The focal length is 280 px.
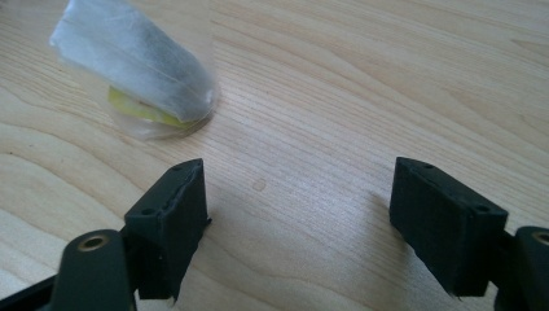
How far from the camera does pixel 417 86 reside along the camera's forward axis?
141 mm

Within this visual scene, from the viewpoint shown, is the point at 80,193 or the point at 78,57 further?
the point at 80,193

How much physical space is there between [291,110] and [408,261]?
7.8 cm

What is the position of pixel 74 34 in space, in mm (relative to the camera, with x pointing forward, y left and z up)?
(85, 61, 37)

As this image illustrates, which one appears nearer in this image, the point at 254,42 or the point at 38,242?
the point at 38,242

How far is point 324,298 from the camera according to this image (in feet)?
0.304

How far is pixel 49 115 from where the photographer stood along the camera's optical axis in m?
0.130

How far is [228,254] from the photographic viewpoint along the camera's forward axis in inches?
3.92

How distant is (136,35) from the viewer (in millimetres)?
92

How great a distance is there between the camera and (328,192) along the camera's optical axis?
0.112 m

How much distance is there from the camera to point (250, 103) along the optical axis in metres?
0.134

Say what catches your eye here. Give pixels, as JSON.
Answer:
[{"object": "glass", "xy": [139, 78]}]

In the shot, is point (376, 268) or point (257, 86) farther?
point (257, 86)

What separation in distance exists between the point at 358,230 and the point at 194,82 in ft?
0.284

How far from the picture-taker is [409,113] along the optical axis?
132 millimetres

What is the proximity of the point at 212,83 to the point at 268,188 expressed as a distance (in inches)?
2.25

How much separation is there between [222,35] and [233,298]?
134 mm

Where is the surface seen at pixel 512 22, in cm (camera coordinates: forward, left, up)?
(16.7, -14.2, 8.0)
